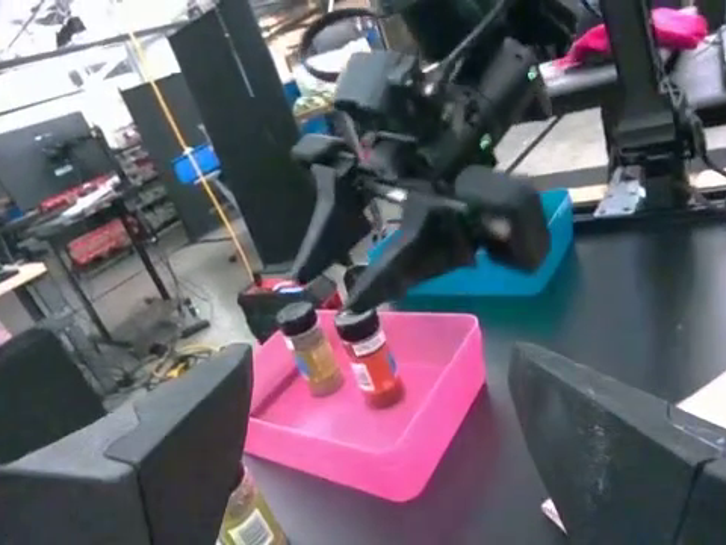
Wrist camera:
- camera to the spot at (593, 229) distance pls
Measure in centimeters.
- I'd say 70.5 centimeters.
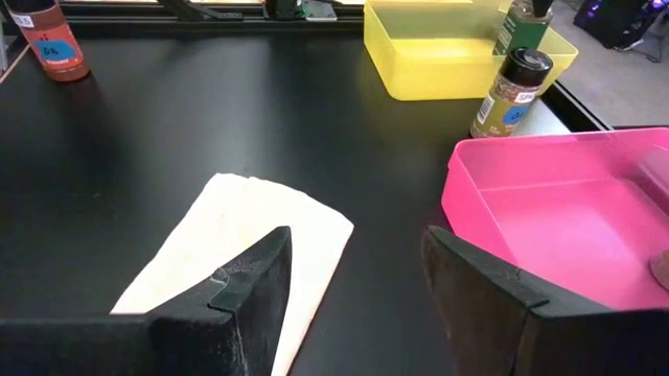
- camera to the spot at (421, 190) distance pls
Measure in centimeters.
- I'd say 35.0 centimeters.
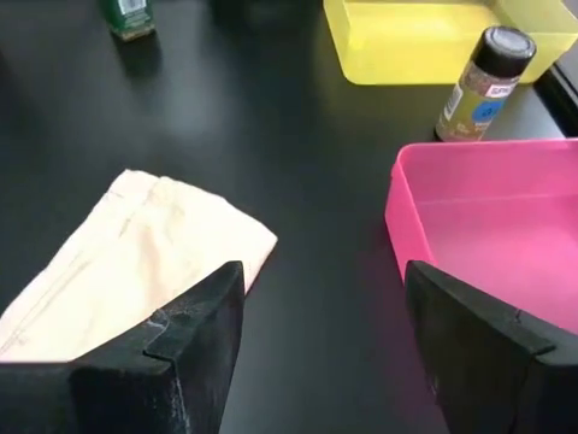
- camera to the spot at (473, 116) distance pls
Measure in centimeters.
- I'd say 34.8 centimeters.
